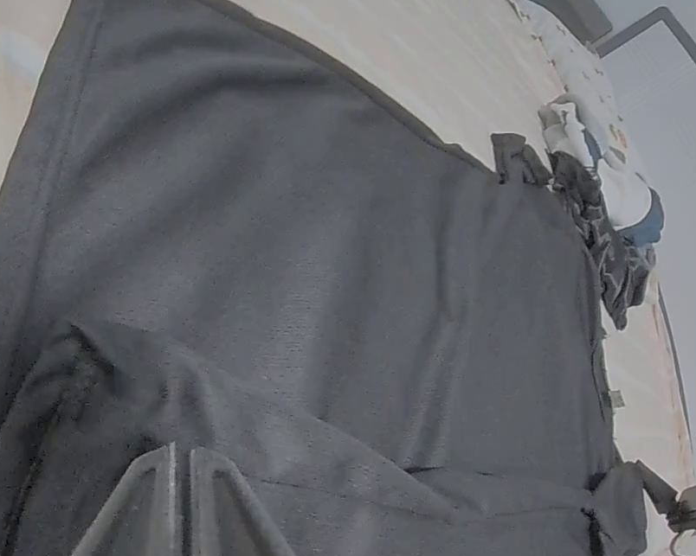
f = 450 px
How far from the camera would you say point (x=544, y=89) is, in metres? 0.949 metres
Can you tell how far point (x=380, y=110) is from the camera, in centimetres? 28.5 centimetres
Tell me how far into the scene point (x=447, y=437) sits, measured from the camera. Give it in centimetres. 22.8 centimetres
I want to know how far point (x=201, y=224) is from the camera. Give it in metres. 0.149 metres
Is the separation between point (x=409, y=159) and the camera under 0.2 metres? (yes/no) No
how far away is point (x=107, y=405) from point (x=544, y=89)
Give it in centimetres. 107.2 centimetres
